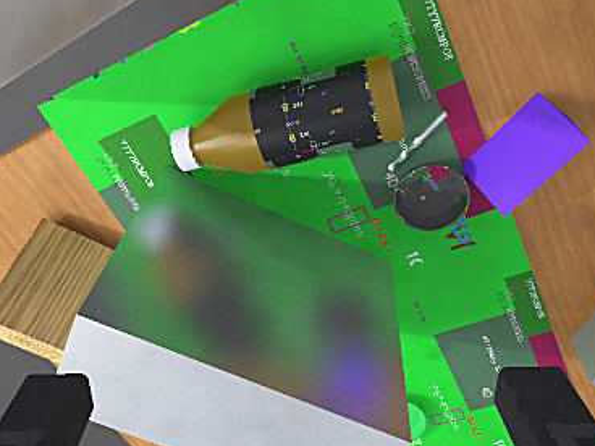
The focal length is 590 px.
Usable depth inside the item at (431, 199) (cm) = 1.2
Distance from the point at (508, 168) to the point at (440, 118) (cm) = 5.9
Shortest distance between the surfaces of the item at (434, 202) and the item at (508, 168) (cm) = 0.4
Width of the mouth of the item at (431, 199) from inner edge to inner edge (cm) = 5.3
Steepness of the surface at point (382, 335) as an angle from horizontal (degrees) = 90
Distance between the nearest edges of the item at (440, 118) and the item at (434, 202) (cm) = 0.7
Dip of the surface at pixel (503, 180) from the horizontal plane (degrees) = 48
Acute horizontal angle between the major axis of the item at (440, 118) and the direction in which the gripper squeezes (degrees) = 52
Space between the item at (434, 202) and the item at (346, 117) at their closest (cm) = 3.5
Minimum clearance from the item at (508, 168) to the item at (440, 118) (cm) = 3.7
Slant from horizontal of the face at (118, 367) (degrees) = 0
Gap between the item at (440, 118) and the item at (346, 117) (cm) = 2.3
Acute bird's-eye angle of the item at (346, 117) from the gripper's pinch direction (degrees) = 16
